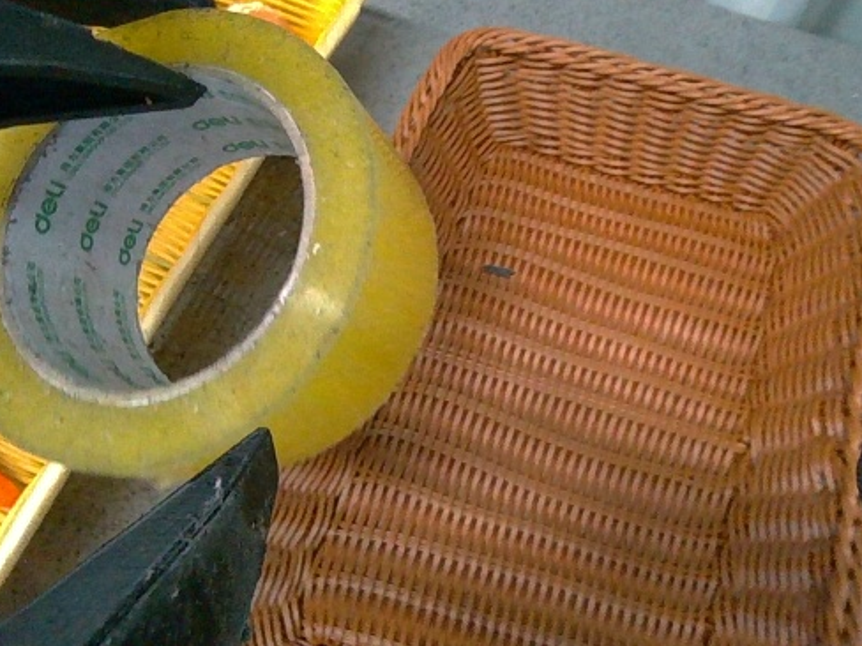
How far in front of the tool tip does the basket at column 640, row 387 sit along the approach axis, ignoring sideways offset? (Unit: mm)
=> 199 mm
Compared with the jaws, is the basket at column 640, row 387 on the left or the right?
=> right
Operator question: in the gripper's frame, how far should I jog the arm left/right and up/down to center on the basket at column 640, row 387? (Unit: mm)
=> 61 mm right, 144 mm down
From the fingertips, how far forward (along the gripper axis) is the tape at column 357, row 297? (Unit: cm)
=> 5.1 cm
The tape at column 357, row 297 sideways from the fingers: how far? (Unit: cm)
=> 3.7 cm left
